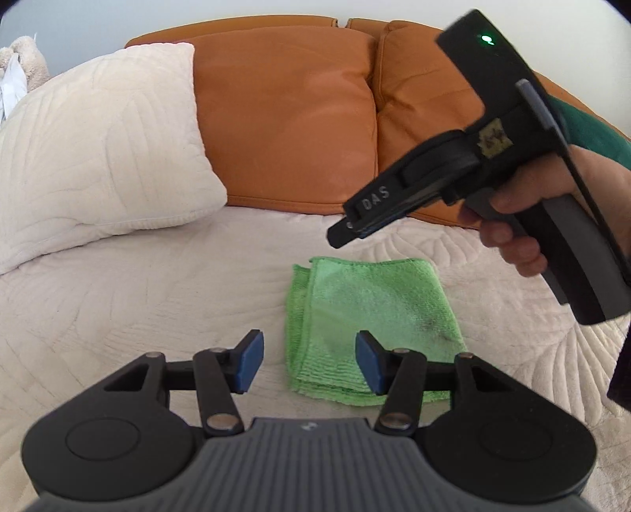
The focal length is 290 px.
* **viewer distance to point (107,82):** 25 cm.
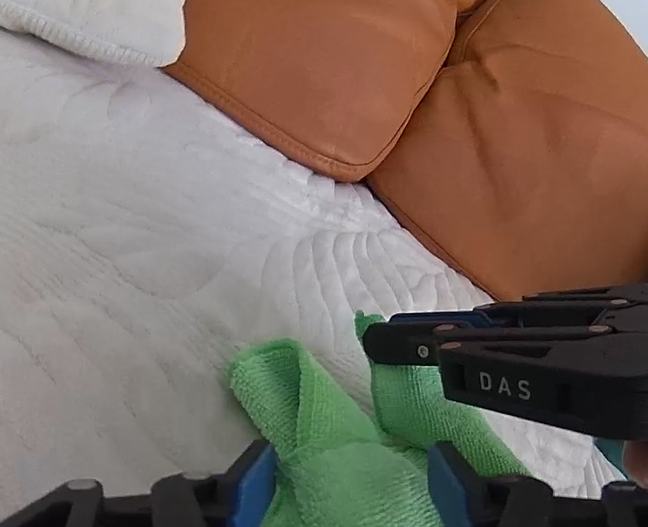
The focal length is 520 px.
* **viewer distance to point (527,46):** 52 cm.
